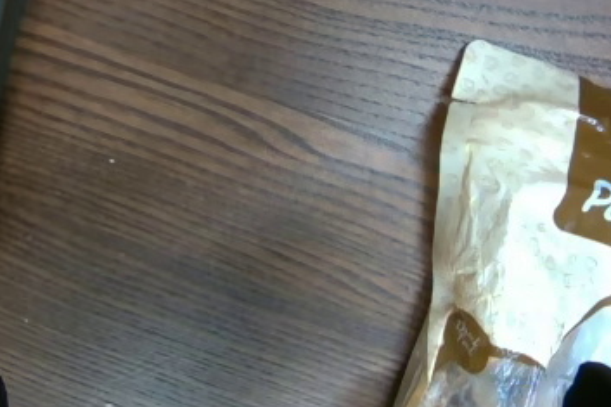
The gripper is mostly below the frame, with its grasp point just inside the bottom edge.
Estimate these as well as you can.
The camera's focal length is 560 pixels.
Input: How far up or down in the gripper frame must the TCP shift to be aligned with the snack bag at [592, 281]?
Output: Down: 0.043 m.
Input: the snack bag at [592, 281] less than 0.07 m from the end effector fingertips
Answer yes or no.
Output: No.
